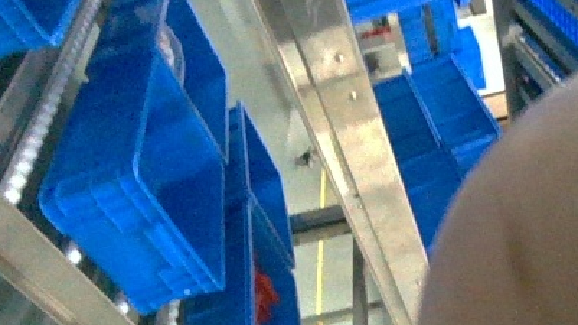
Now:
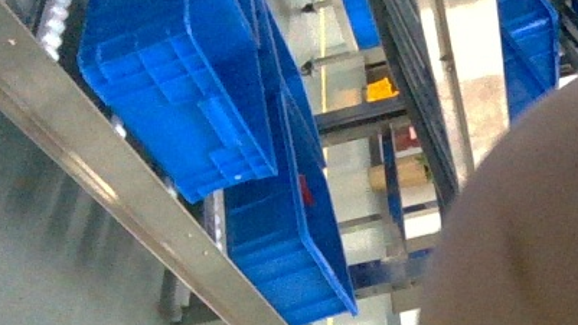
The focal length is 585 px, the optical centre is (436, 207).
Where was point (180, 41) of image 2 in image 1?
[128, 180]
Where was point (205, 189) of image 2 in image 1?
[157, 302]
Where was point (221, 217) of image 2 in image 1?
[179, 323]
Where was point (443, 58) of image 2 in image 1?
[355, 198]
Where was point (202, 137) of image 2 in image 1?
[151, 259]
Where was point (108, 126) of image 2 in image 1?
[60, 255]
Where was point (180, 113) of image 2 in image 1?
[130, 239]
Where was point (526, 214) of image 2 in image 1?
on the gripper
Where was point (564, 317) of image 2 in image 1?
on the gripper
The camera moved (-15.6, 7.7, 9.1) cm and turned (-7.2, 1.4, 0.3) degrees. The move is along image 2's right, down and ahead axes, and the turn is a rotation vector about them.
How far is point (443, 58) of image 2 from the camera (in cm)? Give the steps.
In image 1: (355, 198)
Lens distortion: small
With the camera's turn undone = (355, 198) rotated by (7.2, -1.4, -0.3) degrees = (339, 124)
Parallax in x = 339 − 443 = -104 px
Pixels from centre = 339 − 436 = -97 px
Depth = (focal length × move right − pixels from centre × move ahead) / parallax = (585 × (-15.6) − (-97) × 9.1) / (-104) = (-9126 − (-882.7)) / (-104) = -8243.3 / (-104) = 79.3 cm
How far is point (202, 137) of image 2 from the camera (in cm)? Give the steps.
In image 1: (151, 259)
Lens distortion: small
With the camera's turn undone = (151, 259) rotated by (7.2, -1.4, -0.3) degrees = (134, 187)
Parallax in x = 134 − 202 = -68 px
Pixels from centre = 134 − 436 = -302 px
Depth = (focal length × move right − pixels from centre × move ahead) / parallax = (585 × (-15.6) − (-302) × 9.1) / (-68) = (-9126 − (-2748.2)) / (-68) = -6377.8 / (-68) = 93.8 cm
